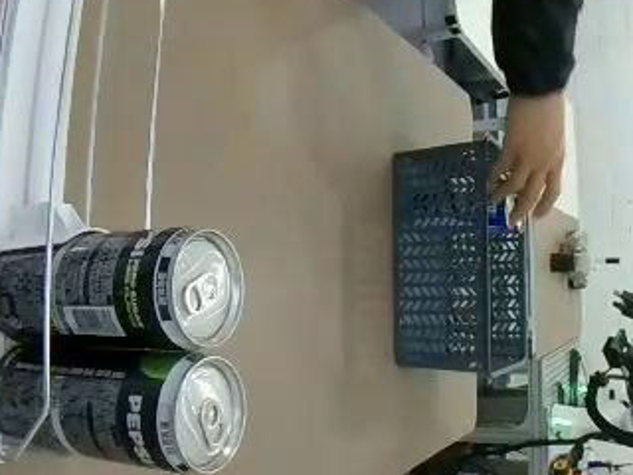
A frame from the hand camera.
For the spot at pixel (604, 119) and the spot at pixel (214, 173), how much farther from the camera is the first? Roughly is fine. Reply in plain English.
The camera's distance to the spot at pixel (604, 119) is greater than its distance to the spot at pixel (214, 173) by 392 centimeters.
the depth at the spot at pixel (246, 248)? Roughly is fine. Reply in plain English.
The camera depth at the spot at pixel (246, 248) is 62 centimeters.
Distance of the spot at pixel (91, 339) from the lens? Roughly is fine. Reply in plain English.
From where the picture was taken, the spot at pixel (91, 339) is about 34 centimeters away.
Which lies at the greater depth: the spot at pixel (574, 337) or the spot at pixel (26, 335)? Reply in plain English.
Between the spot at pixel (574, 337) and the spot at pixel (26, 335), the one lying at greater depth is the spot at pixel (574, 337).
